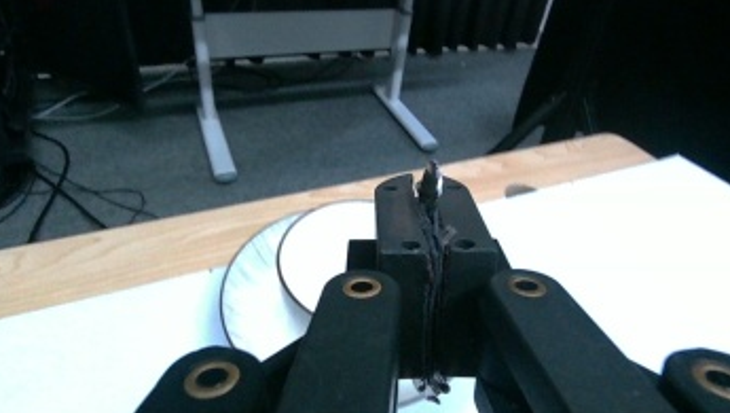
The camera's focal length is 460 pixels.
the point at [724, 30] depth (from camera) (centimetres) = 103
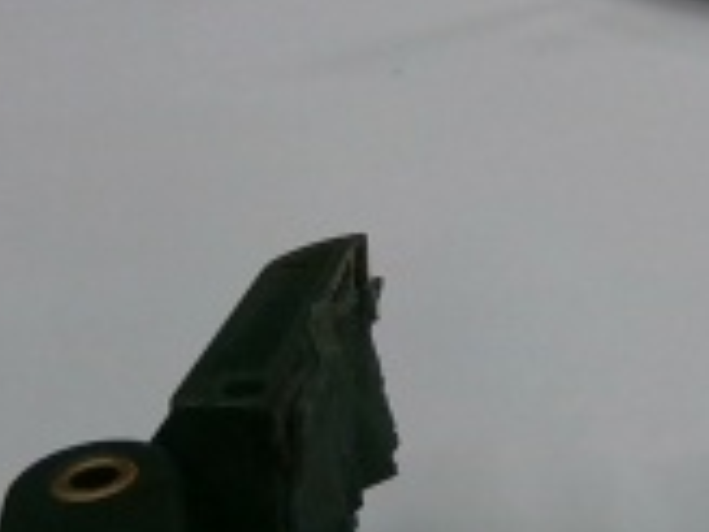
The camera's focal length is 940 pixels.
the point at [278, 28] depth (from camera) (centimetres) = 30
